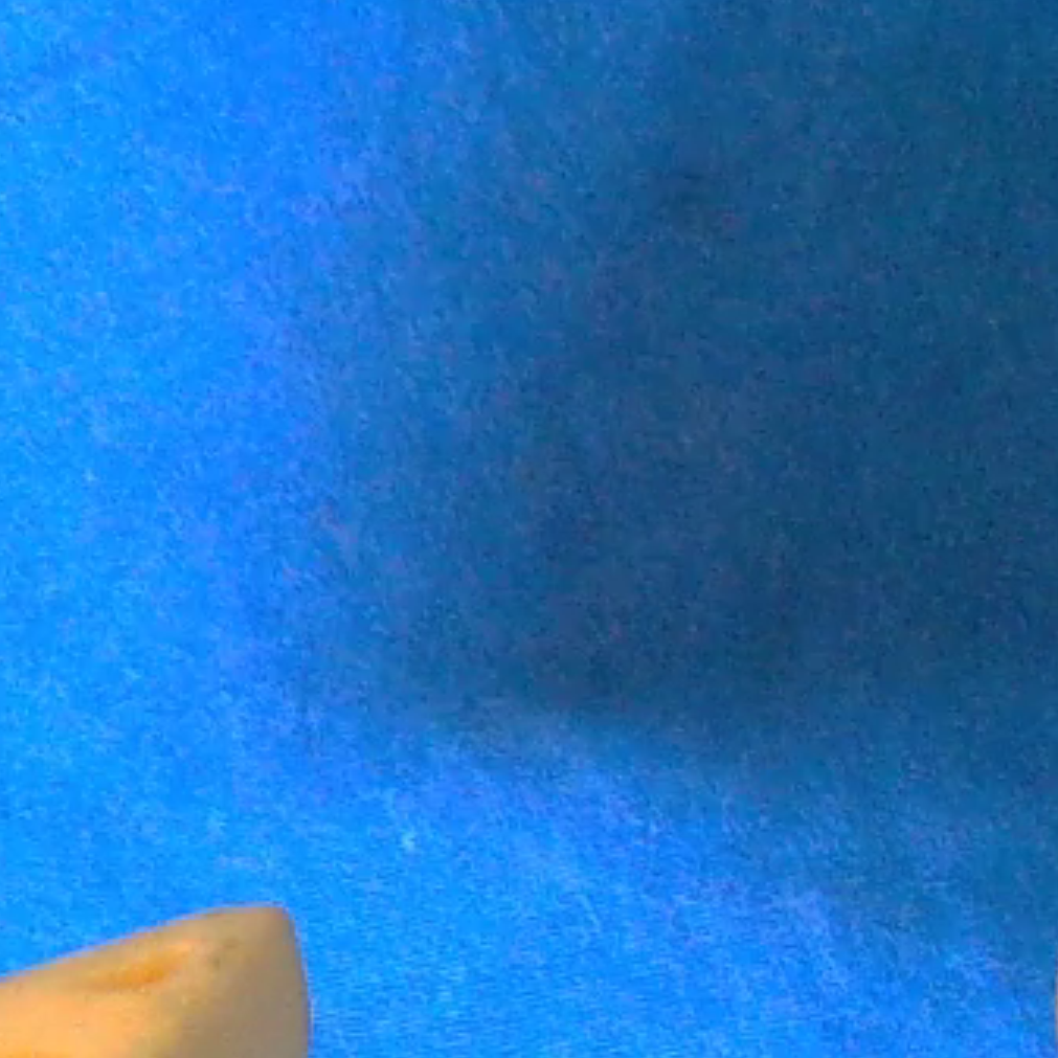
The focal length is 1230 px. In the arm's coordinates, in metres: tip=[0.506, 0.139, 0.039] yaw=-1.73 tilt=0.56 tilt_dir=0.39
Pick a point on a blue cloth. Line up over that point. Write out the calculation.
Blue cloth: at (663, 384)
Where the gripper would land: (746, 890)
Error right in the image ≈ -0.006 m
Error up in the image ≈ 0.046 m
Image right, in the arm's axes = (cos(yaw), sin(yaw)) = (cos(-1.73), sin(-1.73)) = (-0.159, -0.987)
Image up, in the arm's axes = (-sin(yaw), cos(yaw)) = (0.987, -0.159)
Move = error right × image right + error up × image up = -0.006 × (-0.159, -0.987) + 0.046 × (0.987, -0.159) = (0.046, -0.001) m
Target = tip + move = (0.506, 0.139) + (0.046, -0.001) = (0.552, 0.138) m
Length of the move = √(0.046² + (-0.001)²) = 0.046 m
Lined up before the move (within 0.02 m)? 0.046 ≥ 0.02, so no
